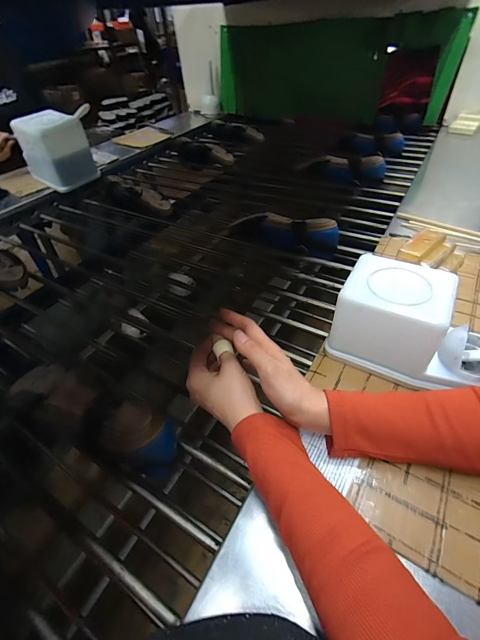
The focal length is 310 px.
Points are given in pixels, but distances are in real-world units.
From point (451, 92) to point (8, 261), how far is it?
1455mm

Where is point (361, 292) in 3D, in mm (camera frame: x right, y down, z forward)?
(134, -31, 336)

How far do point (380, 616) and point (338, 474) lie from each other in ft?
0.376

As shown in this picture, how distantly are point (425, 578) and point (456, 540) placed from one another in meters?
0.042

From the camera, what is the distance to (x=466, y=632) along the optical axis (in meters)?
0.228

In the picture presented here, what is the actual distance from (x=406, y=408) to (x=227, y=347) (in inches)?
7.43

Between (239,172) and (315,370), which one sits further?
(239,172)

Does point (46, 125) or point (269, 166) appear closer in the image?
point (46, 125)

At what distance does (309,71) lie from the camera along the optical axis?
1358 millimetres

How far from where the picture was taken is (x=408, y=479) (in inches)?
11.64

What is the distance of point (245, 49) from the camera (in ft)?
4.249

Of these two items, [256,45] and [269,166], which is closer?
[269,166]

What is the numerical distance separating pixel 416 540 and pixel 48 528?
89.7 cm

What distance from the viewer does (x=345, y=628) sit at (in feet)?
0.641

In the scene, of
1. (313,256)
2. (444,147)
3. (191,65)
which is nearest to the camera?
(313,256)

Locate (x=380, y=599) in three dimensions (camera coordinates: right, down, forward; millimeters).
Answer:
(89, 177, 197)

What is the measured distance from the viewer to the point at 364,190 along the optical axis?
2.881ft

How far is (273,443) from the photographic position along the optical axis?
0.279m

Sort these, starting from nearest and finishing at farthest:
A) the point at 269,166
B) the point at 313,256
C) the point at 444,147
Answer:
the point at 313,256
the point at 269,166
the point at 444,147

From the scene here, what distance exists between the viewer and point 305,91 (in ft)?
4.838

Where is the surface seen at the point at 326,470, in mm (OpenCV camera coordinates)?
(85, 148, 304)

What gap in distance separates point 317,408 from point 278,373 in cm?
4.9

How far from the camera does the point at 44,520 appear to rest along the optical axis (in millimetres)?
795
